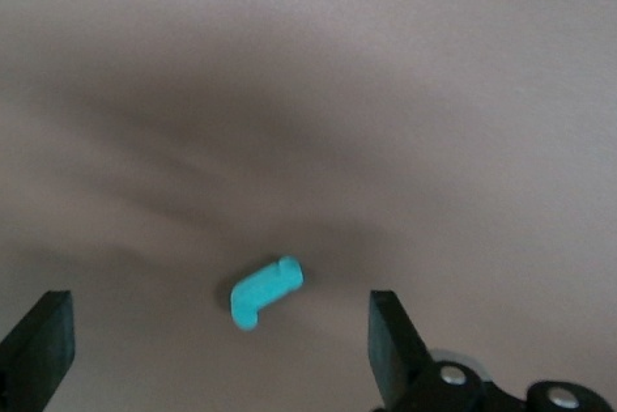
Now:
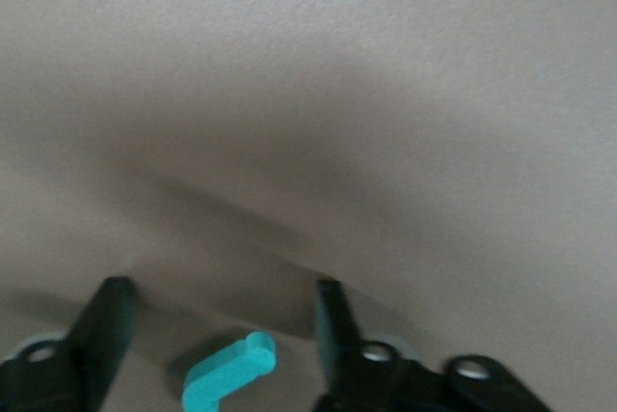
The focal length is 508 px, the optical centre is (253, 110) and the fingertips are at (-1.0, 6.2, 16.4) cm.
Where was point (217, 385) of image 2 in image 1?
[257, 296]
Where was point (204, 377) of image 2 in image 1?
[247, 289]
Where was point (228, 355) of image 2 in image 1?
[265, 273]
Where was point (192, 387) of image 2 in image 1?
[238, 297]
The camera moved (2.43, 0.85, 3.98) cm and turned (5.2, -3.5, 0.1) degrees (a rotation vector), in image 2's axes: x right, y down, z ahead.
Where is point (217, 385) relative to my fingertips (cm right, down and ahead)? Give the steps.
Same point in image 1: (257, 296)
Lens distortion: small
Corrected for the turn = (257, 296) rotated by (-5.2, 3.5, -0.1) degrees = (289, 351)
Disparity in x = 289 - 217 = 72 px
Pixels from centre = 289 - 253 = 36 px
Depth = (focal length * move right - pixels from centre * move ahead) / disparity = (508 * 2.43 - 36 * 3.98) / 72 = (1234.44 - 143.28) / 72 = 1091.16 / 72 = 15.2 cm
Right of the camera = (x - centre x) * depth / focal length = (217 - 253) * 15.2 / 508 = -1.1 cm
Down from the camera = (y - centre y) * depth / focal length = (385 - 110) * 15.2 / 508 = 8.2 cm
Offset = (right, down, depth) - fingertips = (-1.1, 8.2, 15.2) - (-1.0, 6.2, 16.4) = (-0.1, 2.0, -1.2) cm
Between the fingers? no
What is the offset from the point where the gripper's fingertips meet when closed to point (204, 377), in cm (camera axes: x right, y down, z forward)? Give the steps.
Same point in image 1: (247, 289)
Lens distortion: small
Corrected for the turn = (247, 289) rotated by (-5.2, 3.5, -0.1) degrees = (279, 343)
Disparity in x = 279 - 204 = 75 px
Pixels from centre = 279 - 253 = 26 px
Depth = (focal length * move right - pixels from centre * move ahead) / disparity = (508 * 2.43 - 26 * 3.98) / 75 = (1234.44 - 103.48) / 75 = 1130.96 / 75 = 15.1 cm
Right of the camera = (x - centre x) * depth / focal length = (204 - 253) * 15.1 / 508 = -1.5 cm
Down from the camera = (y - centre y) * depth / focal length = (377 - 110) * 15.1 / 508 = 7.9 cm
Offset = (right, down, depth) - fingertips = (-1.5, 7.9, 15.1) - (-1.0, 6.2, 16.4) = (-0.5, 1.7, -1.3) cm
Between the fingers? maybe
